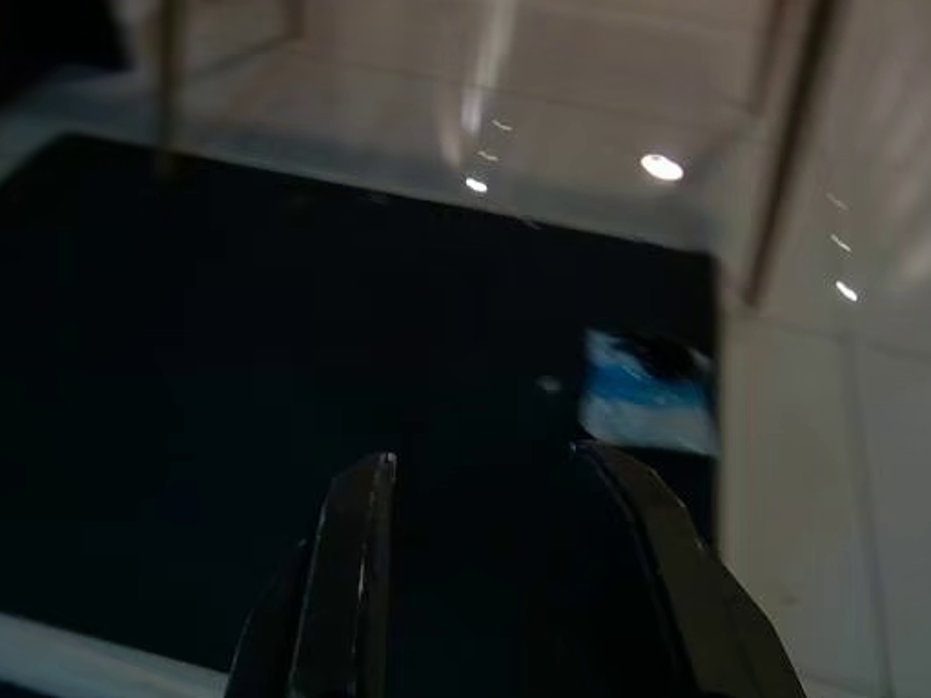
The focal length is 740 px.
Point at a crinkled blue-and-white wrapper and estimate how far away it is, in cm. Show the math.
Pixel: (647, 396)
Edges: (583, 385), (715, 402)
Apparent size = sqrt((715 - 583)^2 + (402 - 385)^2) = 133 px
Physical size ≈ 17.4 cm
Distance from the camera = focal length * physical size / apparent size = 740 * 17.4 / 133 = 96.8 cm
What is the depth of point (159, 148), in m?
1.23
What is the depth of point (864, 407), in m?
0.99
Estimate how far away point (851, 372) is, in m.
1.03
